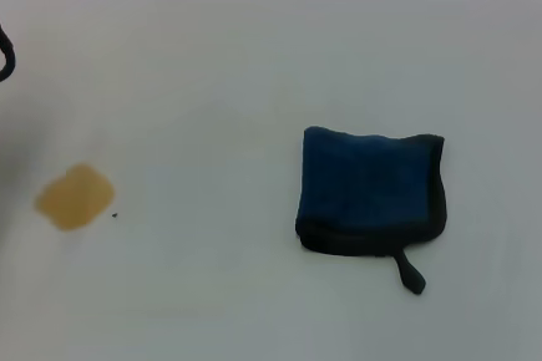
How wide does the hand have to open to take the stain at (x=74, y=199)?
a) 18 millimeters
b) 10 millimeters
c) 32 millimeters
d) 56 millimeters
d
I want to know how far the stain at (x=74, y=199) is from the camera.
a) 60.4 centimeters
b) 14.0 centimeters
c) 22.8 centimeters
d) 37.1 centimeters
a
